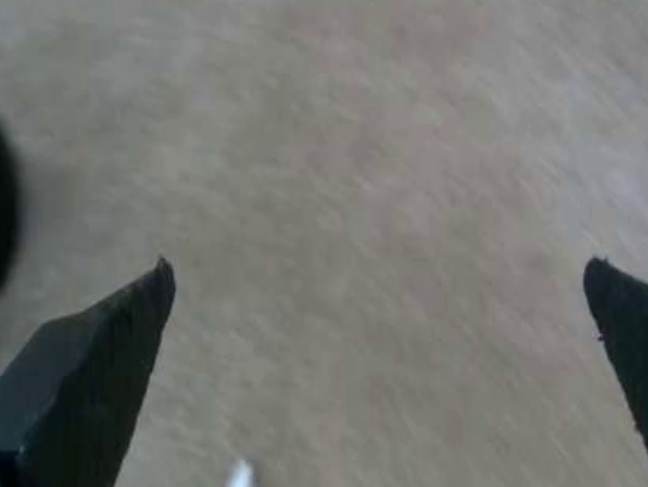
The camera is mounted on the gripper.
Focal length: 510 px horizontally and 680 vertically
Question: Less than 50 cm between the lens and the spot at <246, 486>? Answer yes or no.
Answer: Yes

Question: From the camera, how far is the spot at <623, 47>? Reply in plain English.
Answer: Roughly 35.3 cm.

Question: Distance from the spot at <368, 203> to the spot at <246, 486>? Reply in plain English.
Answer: It comes to 16.5 cm.

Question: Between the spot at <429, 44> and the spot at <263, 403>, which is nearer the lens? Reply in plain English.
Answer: Should be the spot at <263, 403>.

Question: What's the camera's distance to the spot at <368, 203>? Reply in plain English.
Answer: It's 36.5 cm away.

